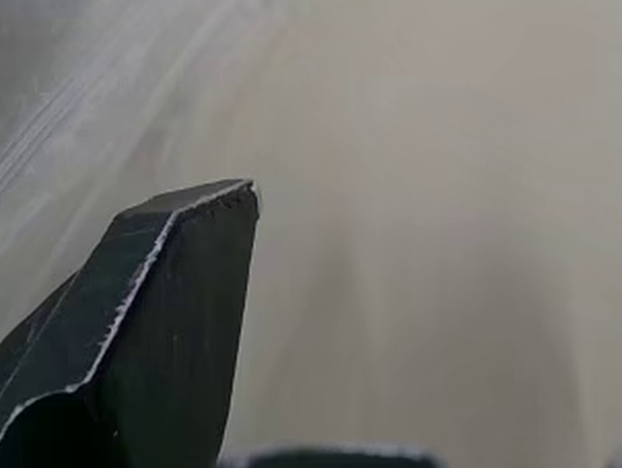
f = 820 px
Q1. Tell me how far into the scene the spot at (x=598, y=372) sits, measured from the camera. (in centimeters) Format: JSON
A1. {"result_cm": 11.9}

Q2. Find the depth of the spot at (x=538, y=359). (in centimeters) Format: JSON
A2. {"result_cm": 12.2}

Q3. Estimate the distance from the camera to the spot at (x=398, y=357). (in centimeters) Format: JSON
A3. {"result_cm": 12.3}

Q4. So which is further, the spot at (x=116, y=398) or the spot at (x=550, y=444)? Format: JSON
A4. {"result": "spot at (x=550, y=444)"}

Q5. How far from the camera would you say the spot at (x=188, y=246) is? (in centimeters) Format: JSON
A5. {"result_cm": 7.8}

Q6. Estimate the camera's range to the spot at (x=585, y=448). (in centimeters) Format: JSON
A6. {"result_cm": 11.4}

